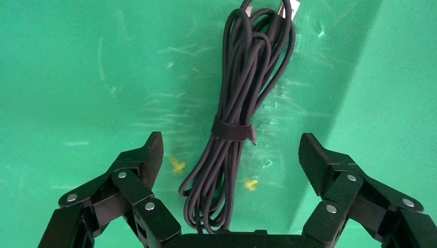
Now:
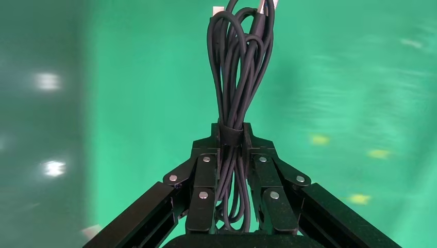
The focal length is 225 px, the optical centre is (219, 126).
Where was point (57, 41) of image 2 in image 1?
out of view
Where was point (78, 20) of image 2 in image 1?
out of view
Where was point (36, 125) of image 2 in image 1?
out of view
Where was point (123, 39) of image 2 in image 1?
out of view
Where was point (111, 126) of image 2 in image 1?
out of view
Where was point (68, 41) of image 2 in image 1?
out of view
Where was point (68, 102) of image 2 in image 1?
out of view
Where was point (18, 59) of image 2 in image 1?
out of view
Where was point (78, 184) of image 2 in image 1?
out of view
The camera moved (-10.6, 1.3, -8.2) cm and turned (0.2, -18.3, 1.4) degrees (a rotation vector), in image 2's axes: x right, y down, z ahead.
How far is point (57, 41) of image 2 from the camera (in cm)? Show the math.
Match in image 1: out of view, so can't triangulate
Depth by eye ≈ 30.8 cm
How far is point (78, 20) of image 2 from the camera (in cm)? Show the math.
Match in image 1: out of view, so can't triangulate
Depth by eye ≈ 29.0 cm
